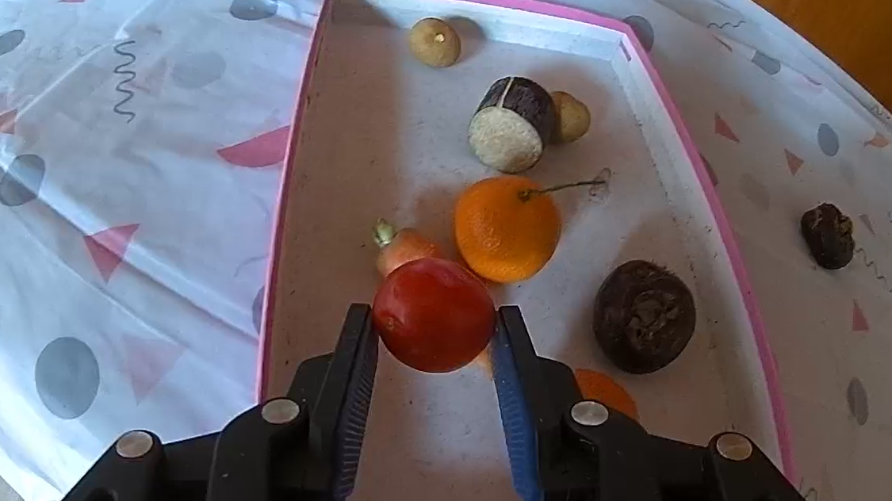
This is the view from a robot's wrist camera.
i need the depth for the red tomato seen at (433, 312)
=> 104 millimetres.
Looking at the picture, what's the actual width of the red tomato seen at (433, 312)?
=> 27 millimetres or so.
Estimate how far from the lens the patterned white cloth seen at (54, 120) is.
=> I'd say 194 millimetres.
